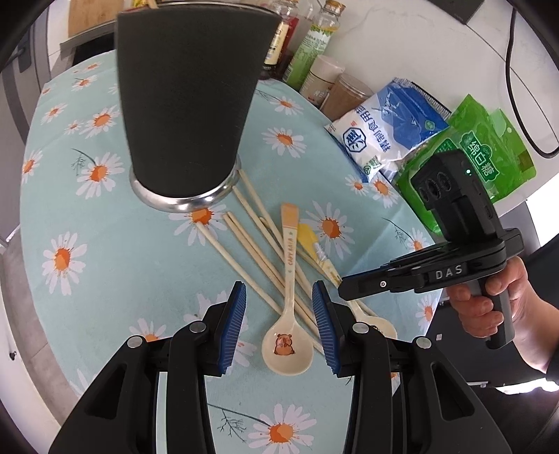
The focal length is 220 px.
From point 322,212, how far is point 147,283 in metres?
0.189

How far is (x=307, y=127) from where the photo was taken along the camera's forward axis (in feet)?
0.993

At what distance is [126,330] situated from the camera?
124 mm

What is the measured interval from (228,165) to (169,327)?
148 millimetres

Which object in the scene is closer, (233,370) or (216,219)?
(233,370)

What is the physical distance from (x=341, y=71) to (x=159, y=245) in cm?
36.2

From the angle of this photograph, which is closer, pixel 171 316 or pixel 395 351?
pixel 395 351

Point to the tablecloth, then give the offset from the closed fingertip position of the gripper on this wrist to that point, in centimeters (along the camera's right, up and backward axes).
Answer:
[115,279], offset (-13.6, -0.3, -0.6)

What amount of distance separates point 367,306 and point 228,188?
0.186 m

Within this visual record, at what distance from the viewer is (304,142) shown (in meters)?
0.282

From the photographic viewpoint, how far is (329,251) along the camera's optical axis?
0.217 meters

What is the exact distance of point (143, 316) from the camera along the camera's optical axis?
0.442ft

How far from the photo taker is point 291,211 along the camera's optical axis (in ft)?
0.683

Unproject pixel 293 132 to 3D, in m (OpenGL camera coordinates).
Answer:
(0.018, 0.145, -0.285)

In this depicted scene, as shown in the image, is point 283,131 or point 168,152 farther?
point 283,131

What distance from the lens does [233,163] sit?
0.203 m

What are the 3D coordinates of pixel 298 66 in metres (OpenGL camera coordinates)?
(0.032, 0.305, -0.307)

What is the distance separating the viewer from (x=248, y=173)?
0.741 feet

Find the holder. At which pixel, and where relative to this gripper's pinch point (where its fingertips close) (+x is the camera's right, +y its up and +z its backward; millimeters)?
(185, 94), offset (-52, 110, 39)
